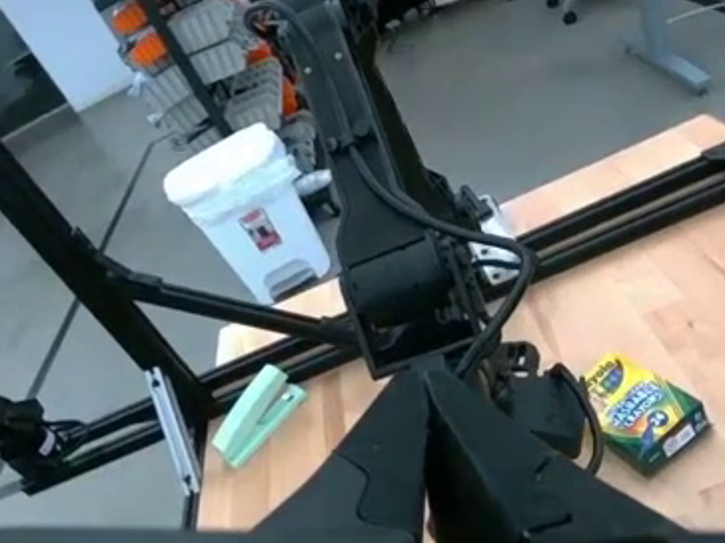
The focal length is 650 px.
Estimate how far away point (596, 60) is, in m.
2.97
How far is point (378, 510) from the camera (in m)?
0.06
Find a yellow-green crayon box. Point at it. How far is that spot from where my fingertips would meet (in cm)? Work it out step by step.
Where the fingertips would meet: at (419, 397), depth: about 10.9 cm
Yellow-green crayon box: at (654, 414), depth: about 52.2 cm
Ahead = object depth - fingertip depth = 52.2 - 10.9 = 41.3 cm
Right of the fingertips: about 23.1 cm
Down from the fingertips: about 8.5 cm
Total distance = sqrt(ahead^2 + right^2 + down^2) = sqrt(41.3^2 + 23.1^2 + 8.5^2) = 48.1 cm
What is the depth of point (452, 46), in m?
3.92
